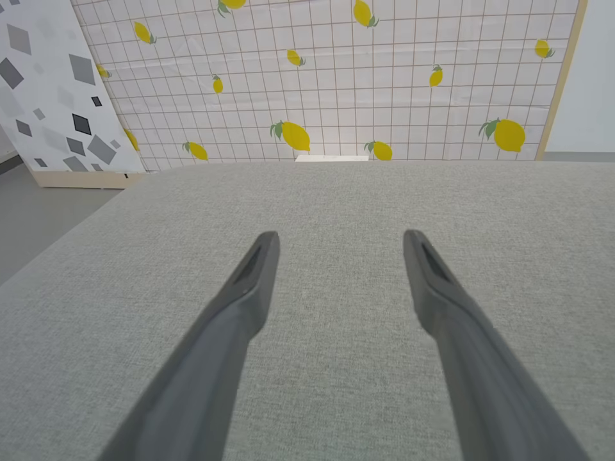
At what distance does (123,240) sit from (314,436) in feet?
0.905

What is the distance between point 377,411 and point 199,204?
0.285m

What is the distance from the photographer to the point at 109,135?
108.5 cm

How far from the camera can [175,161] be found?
1080 mm

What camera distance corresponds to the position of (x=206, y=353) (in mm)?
70

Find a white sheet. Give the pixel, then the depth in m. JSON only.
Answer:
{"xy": [40, 89], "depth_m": 1.026}

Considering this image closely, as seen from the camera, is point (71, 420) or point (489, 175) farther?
point (489, 175)

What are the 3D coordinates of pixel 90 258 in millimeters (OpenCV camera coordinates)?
(-215, 28, 318)

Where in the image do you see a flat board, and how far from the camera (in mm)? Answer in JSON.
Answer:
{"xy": [330, 77], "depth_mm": 808}

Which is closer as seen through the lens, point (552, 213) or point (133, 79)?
point (552, 213)

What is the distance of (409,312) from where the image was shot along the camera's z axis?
205 mm

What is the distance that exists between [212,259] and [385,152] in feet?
2.420

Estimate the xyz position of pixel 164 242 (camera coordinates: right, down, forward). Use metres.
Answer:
(-0.140, 0.011, 0.315)

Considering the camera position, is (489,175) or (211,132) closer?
(489,175)

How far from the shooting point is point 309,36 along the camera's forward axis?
2.490 feet

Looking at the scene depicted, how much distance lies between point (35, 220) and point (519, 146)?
1.595 metres

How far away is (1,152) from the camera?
1523 millimetres

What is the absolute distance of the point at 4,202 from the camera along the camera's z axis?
51.07 inches

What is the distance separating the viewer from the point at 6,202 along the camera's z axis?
1.295 m
